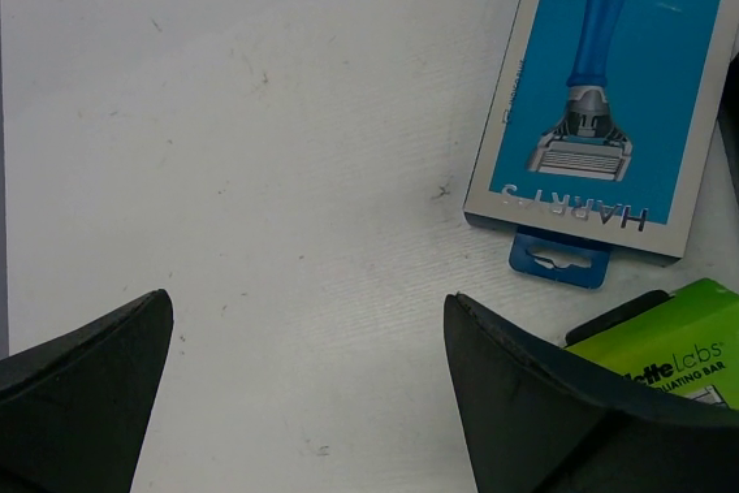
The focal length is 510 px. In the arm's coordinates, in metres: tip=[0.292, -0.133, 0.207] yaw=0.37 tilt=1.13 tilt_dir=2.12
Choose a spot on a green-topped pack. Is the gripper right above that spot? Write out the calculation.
Green-topped pack: pixel (683, 347)
Where the gripper would land: (425, 330)
Error right in the picture ≈ 0.126 m
Error up in the picture ≈ -0.010 m
Picture right, in the arm's axes = (cos(yaw), sin(yaw)) = (cos(0.37), sin(0.37)) = (0.932, 0.362)
Picture up, in the arm's axes = (-sin(yaw), cos(yaw)) = (-0.362, 0.932)
Move = error right × picture right + error up × picture up = 0.126 × (0.932, 0.362) + (-0.010) × (-0.362, 0.932) = (0.121, 0.036) m
Goal = tip + move = (0.292, -0.133) + (0.121, 0.036) = (0.413, -0.097) m
Distance to move = √(0.121² + 0.036²) = 0.126 m
Lined up (within 0.02 m)? 0.126 ≥ 0.02, so no
